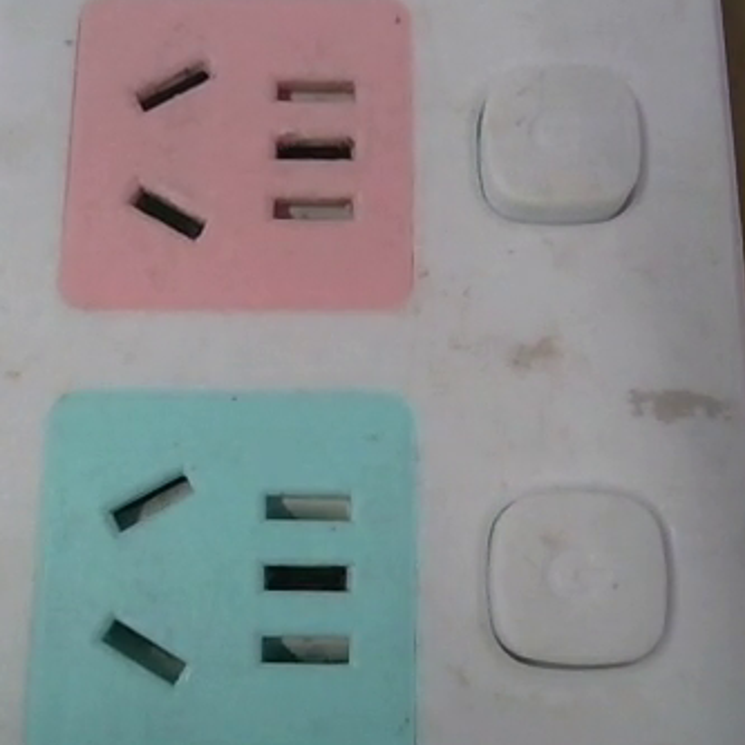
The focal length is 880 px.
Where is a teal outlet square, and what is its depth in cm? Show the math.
Pixel: (220, 585)
Endpoints: (35, 582), (418, 586)
Size in the image = sqrt((418 - 35)^2 + (586 - 582)^2) = 383 px
Real size ≈ 3.3 cm
Depth = focal length * real size / size in the image = 880 * 3.3 / 383 = 7.6 cm
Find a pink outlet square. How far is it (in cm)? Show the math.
Pixel: (242, 148)
Endpoints: (70, 153), (410, 153)
Size in the image = 410 - 70 = 340 px
Real size ≈ 3.2 cm
Depth = focal length * real size / size in the image = 880 * 3.2 / 340 = 8.3 cm
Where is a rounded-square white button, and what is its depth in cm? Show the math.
Pixel: (576, 578)
Endpoints: (488, 578), (670, 578)
Size in the image = 670 - 488 = 182 px
Real size ≈ 1.6 cm
Depth = focal length * real size / size in the image = 880 * 1.6 / 182 = 7.7 cm
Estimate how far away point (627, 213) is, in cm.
8.0
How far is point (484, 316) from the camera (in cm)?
7.8
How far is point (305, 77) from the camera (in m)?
0.082
